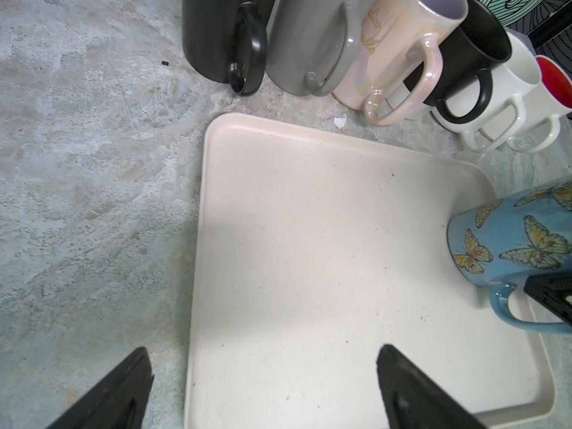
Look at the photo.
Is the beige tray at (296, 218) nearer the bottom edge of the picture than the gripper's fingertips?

No.

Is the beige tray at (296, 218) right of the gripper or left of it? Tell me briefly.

Right, judging by the image.

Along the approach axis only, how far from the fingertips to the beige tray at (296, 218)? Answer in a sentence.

The beige tray at (296, 218) is 15.1 centimeters ahead.

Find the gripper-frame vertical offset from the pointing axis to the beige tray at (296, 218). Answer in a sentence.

It's 2.4 centimeters down.

